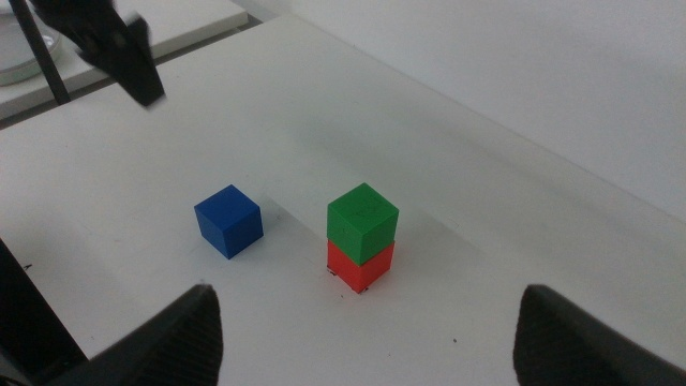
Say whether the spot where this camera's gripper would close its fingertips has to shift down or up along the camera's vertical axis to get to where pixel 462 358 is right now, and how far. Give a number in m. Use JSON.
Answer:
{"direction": "down", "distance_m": 0.130}

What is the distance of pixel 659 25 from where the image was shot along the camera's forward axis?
50.8 centimetres

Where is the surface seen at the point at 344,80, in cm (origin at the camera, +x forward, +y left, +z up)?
(77.8, -0.2, 17.8)

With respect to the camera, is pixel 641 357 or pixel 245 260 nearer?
pixel 641 357

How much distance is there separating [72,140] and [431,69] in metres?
0.529

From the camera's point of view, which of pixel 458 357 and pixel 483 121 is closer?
pixel 458 357

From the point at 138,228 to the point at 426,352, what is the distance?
1.140ft

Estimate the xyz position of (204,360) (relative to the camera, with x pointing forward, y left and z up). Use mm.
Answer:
(105, 30, -36)

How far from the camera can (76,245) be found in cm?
54.4

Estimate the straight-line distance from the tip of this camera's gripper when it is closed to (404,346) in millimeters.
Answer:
383

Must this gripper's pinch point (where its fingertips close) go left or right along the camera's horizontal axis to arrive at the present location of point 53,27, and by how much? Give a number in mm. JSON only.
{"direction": "left", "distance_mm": 216}

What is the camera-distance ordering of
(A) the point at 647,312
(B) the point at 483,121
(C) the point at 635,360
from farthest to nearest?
(B) the point at 483,121 → (A) the point at 647,312 → (C) the point at 635,360

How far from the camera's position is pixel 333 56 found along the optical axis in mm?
824

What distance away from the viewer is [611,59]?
22.05 inches

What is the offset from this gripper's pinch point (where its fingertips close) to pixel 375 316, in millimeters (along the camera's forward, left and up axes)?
(381, -27, -97)

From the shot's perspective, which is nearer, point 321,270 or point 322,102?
point 321,270

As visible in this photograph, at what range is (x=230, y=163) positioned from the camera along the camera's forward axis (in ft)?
2.090

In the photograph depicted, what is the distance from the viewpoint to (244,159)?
644 mm

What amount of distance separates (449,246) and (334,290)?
14.7cm

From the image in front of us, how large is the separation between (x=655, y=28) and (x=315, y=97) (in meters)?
0.438

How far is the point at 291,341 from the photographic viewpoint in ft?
1.566

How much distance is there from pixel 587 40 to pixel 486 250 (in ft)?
0.893

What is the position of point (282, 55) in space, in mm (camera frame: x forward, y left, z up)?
(815, 102, 230)

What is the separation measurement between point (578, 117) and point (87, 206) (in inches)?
24.41

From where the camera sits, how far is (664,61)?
20.56 inches

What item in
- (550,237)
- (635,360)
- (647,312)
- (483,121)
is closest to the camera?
(635,360)

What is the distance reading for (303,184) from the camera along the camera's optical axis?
2.025 ft
